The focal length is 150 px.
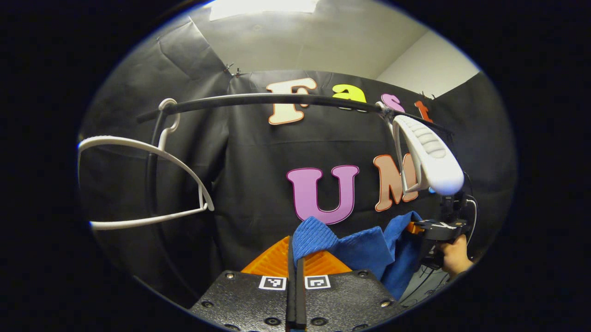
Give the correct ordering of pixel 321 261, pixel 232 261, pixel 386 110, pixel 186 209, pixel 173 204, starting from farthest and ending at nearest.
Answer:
pixel 232 261, pixel 186 209, pixel 173 204, pixel 386 110, pixel 321 261

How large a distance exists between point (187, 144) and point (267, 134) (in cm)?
33.6

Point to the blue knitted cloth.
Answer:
[360,251]

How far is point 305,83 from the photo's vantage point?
66.7 centimetres

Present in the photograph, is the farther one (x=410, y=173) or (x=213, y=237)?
(x=410, y=173)

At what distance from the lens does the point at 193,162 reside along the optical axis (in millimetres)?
406

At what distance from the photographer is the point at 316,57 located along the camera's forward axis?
1294mm

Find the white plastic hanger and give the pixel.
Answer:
(431, 157)

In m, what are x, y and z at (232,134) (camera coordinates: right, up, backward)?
(-0.274, 0.168, -0.588)

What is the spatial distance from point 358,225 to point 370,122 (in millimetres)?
567

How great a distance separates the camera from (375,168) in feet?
2.01

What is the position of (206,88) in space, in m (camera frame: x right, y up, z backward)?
(-0.382, 0.393, -0.465)

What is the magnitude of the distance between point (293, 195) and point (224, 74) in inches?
32.13

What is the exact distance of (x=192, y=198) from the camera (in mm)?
381

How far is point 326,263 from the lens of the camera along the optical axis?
0.08 meters

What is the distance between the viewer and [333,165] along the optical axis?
606 millimetres

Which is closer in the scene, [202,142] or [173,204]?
[173,204]

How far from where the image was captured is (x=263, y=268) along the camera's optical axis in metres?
0.07

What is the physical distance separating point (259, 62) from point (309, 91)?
124.3cm
